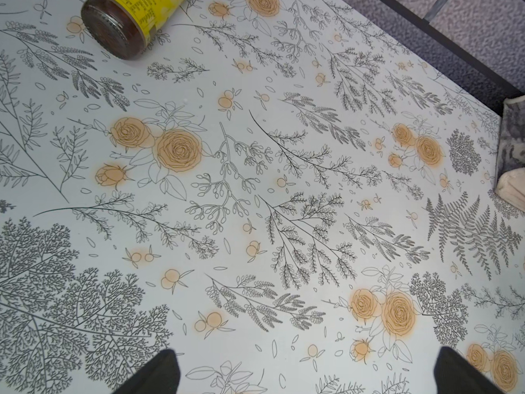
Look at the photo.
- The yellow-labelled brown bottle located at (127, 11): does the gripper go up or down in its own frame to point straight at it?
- Move up.
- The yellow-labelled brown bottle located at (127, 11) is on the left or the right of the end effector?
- Easy: left.
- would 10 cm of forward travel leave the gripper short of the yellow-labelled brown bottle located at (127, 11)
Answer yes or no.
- yes
